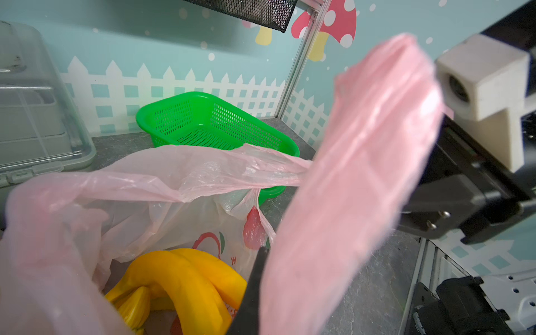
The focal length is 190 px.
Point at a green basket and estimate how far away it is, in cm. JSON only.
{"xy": [190, 119], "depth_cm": 58.9}
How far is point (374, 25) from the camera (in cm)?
61.3
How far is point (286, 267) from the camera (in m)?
0.073
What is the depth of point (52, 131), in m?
0.241
